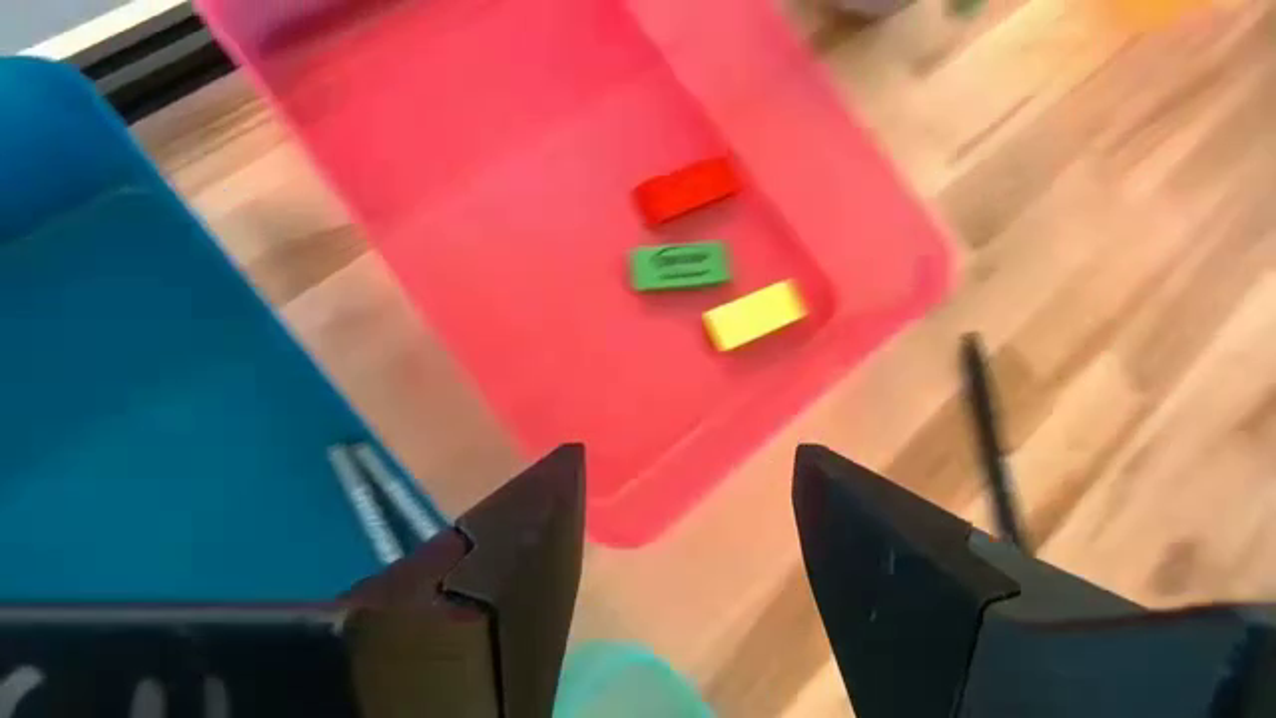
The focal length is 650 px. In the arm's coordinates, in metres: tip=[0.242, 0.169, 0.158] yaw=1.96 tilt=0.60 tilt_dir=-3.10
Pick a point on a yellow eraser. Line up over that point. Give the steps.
Yellow eraser: pixel (764, 310)
Spot straight below the gripper: (573, 492)
Offset right in the image ≈ 0.086 m
Offset up in the image ≈ 0.084 m
Image right, in the arm's axes = (cos(yaw), sin(yaw)) = (cos(1.96), sin(1.96)) = (-0.379, 0.925)
Image up, in the arm's axes = (-sin(yaw), cos(yaw)) = (-0.925, -0.379)
Move = offset right × image right + offset up × image up = 0.086 × (-0.379, 0.925) + 0.084 × (-0.925, -0.379) = (-0.110, 0.048) m
New position = tip + move = (0.242, 0.169) + (-0.110, 0.048) = (0.132, 0.217) m
Distance to move = √((-0.110)² + 0.048²) = 0.120 m
Already lined up (within 0.02 m)? 0.120 ≥ 0.02, so no
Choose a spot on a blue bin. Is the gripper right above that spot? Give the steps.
Blue bin: pixel (174, 415)
Spot straight below the gripper: (573, 492)
Offset right in the image ≈ -0.154 m
Offset up in the image ≈ 0.028 m
Image right, in the arm's axes = (cos(yaw), sin(yaw)) = (cos(1.96), sin(1.96)) = (-0.379, 0.925)
Image up, in the arm's axes = (-sin(yaw), cos(yaw)) = (-0.925, -0.379)
Move = offset right × image right + offset up × image up = -0.154 × (-0.379, 0.925) + 0.028 × (-0.925, -0.379) = (0.032, -0.153) m
New position = tip + move = (0.242, 0.169) + (0.032, -0.153) = (0.274, 0.016) m
Distance to move = √(0.032² + (-0.153)²) = 0.156 m
Lined up (within 0.02 m)? 0.156 ≥ 0.02, so no
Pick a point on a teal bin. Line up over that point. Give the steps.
Teal bin: pixel (623, 685)
Spot straight below the gripper: (573, 492)
Offset right in the image ≈ 0.023 m
Offset up in the image ≈ -0.079 m
Image right, in the arm's axes = (cos(yaw), sin(yaw)) = (cos(1.96), sin(1.96)) = (-0.379, 0.925)
Image up, in the arm's axes = (-sin(yaw), cos(yaw)) = (-0.925, -0.379)
Move = offset right × image right + offset up × image up = 0.023 × (-0.379, 0.925) + (-0.079) × (-0.925, -0.379) = (0.064, 0.051) m
New position = tip + move = (0.242, 0.169) + (0.064, 0.051) = (0.306, 0.220) m
Distance to move = √(0.064² + 0.051²) = 0.082 m
Already lined up (within 0.02 m)? 0.082 ≥ 0.02, so no
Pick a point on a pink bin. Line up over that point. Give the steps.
Pink bin: pixel (489, 112)
Spot straight below the gripper: (573, 492)
Offset right in the image ≈ -0.044 m
Offset up in the image ≈ 0.170 m
Image right, in the arm's axes = (cos(yaw), sin(yaw)) = (cos(1.96), sin(1.96)) = (-0.379, 0.925)
Image up, in the arm's axes = (-sin(yaw), cos(yaw)) = (-0.925, -0.379)
Move = offset right × image right + offset up × image up = -0.044 × (-0.379, 0.925) + 0.170 × (-0.925, -0.379) = (-0.141, -0.105) m
New position = tip + move = (0.242, 0.169) + (-0.141, -0.105) = (0.101, 0.064) m
Distance to move = √((-0.141)² + (-0.105)²) = 0.176 m
Already lined up (within 0.02 m)? 0.176 ≥ 0.02, so no
